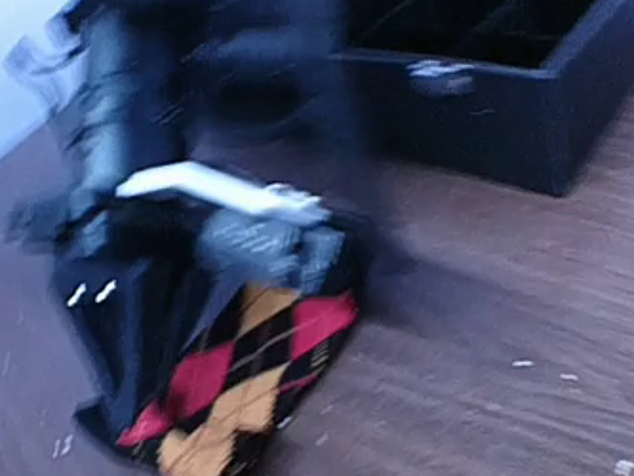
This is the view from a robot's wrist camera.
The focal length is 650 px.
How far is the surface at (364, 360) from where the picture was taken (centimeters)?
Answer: 29.6
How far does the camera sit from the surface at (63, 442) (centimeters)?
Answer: 31.3
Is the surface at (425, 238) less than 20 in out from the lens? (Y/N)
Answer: Y
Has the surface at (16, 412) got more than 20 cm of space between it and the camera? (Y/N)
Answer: Y
